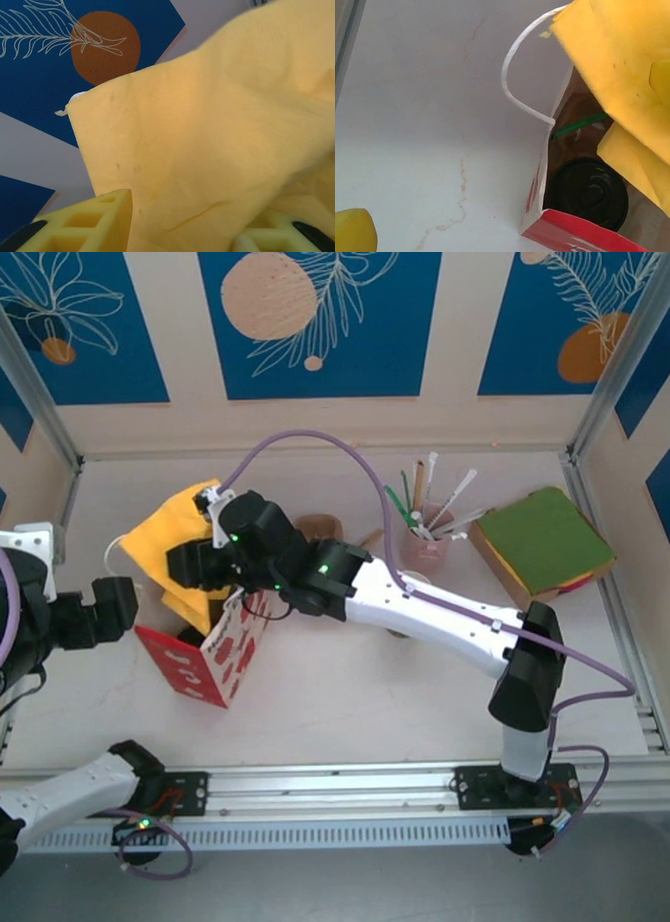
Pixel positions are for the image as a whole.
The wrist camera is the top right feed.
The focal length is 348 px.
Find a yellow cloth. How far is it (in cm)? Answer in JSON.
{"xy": [638, 17], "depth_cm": 20.4}
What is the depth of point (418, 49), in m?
0.56
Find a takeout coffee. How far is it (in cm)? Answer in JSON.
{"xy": [587, 192], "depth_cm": 35.8}
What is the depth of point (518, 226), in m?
0.46
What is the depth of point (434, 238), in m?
0.45
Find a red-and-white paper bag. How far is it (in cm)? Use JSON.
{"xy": [612, 248], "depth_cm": 23.5}
